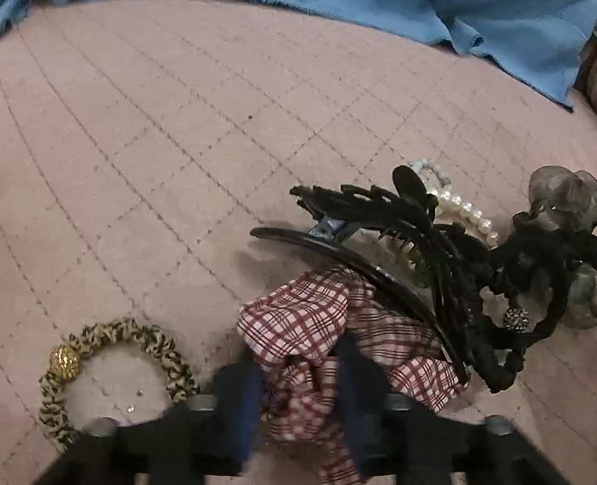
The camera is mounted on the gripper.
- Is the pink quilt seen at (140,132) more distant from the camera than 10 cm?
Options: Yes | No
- Yes
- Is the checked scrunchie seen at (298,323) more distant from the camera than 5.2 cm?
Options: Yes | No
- Yes
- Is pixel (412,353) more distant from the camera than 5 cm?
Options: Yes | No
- Yes
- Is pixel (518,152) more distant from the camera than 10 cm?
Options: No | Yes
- Yes
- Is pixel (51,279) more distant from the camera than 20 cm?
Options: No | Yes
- No
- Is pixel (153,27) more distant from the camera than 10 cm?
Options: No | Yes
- Yes
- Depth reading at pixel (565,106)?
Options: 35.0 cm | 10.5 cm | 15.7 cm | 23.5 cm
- 35.0 cm
